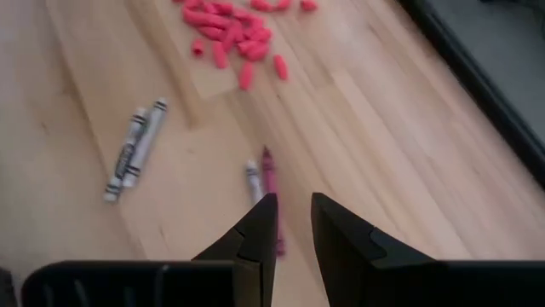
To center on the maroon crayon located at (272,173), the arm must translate left.
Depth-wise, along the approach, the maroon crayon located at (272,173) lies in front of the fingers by 4.8 inches.
